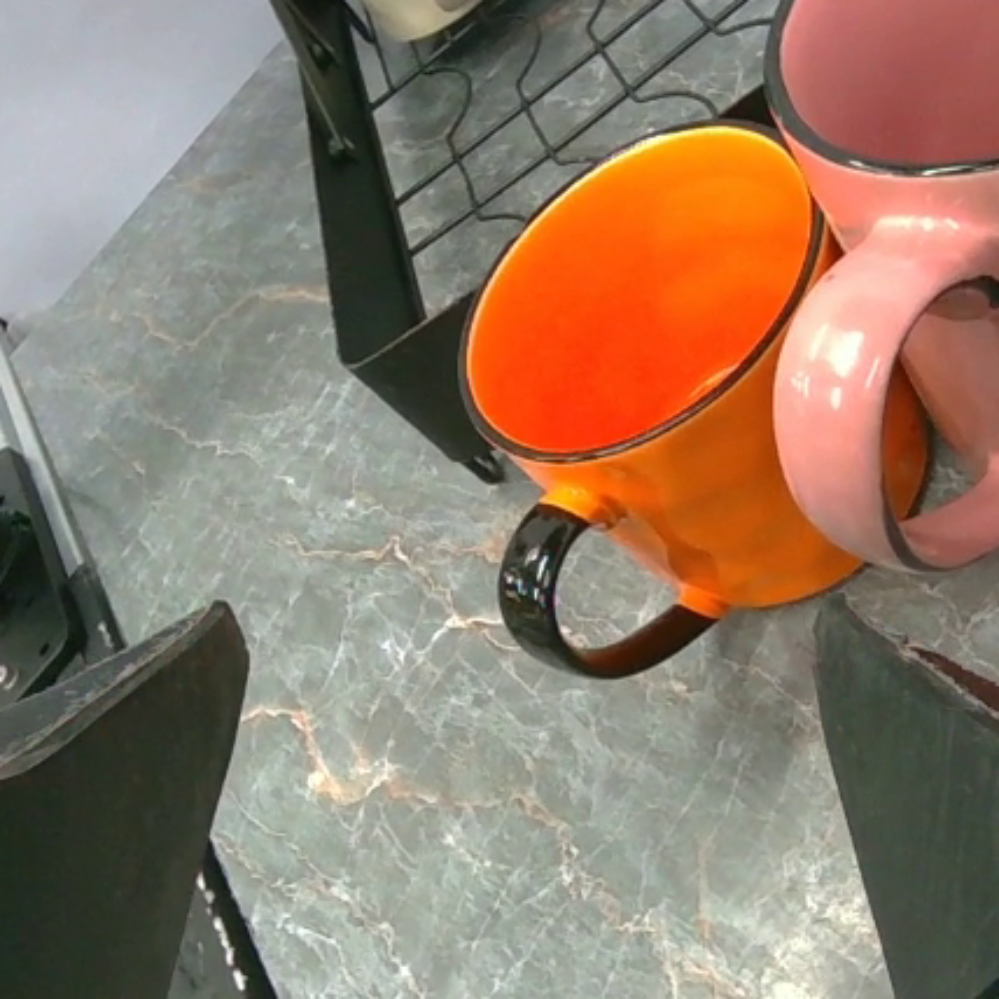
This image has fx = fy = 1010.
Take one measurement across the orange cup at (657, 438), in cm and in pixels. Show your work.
True span: about 12.0 cm
Edges: (638, 144), (672, 654)
Span in pixels = sqrt((672 - 638)^2 + (654 - 144)^2) = 511 px
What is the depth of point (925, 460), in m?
0.247
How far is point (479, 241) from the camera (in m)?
0.387
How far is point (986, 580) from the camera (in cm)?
23.0
